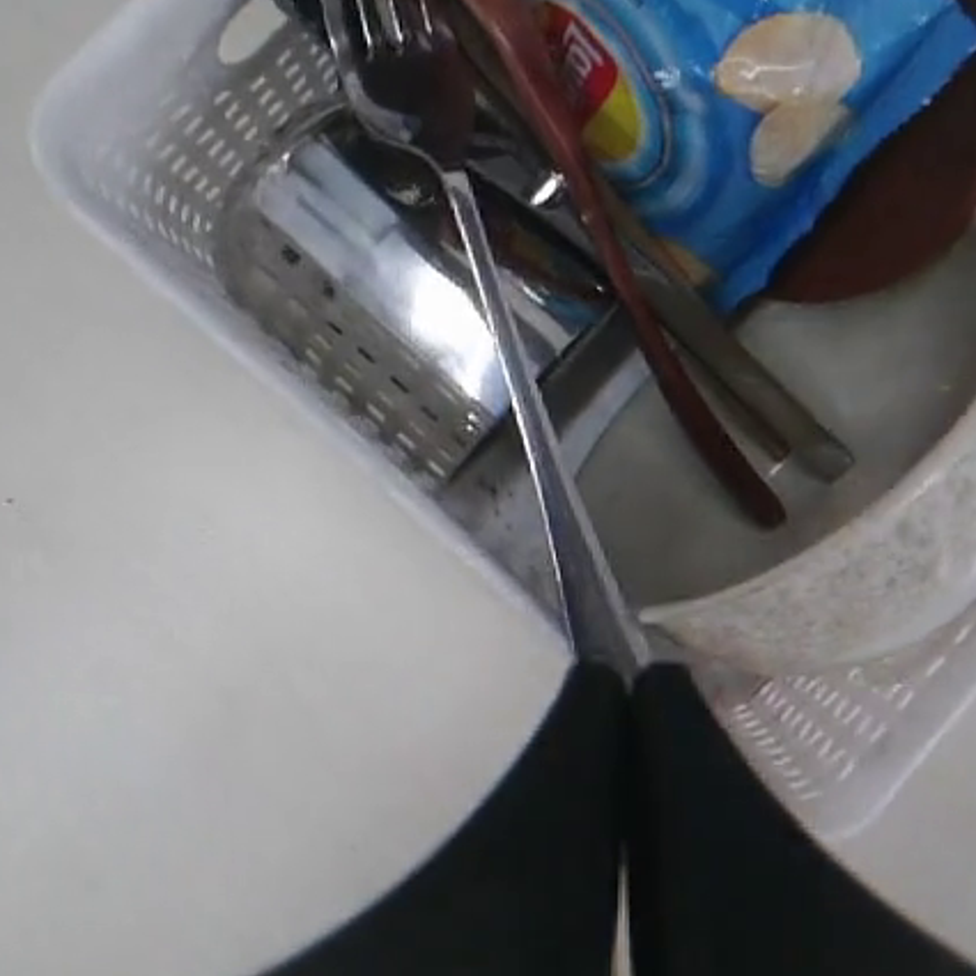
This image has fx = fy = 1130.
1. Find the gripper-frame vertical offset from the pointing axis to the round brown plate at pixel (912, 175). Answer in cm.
Go 5 cm up.
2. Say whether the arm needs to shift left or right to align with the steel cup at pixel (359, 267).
For the steel cup at pixel (359, 267), it's left.
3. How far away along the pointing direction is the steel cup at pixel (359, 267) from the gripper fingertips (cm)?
Approx. 15 cm.
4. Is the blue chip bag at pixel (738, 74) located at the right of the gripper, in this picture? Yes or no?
yes
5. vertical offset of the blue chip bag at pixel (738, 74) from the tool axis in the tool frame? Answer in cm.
You'd move 7 cm up.
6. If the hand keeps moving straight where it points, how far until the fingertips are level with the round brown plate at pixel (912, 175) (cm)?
14 cm or so.
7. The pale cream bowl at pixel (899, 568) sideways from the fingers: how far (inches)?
Just about 2 in right.
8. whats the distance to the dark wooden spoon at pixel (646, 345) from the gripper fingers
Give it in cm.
Close to 16 cm.
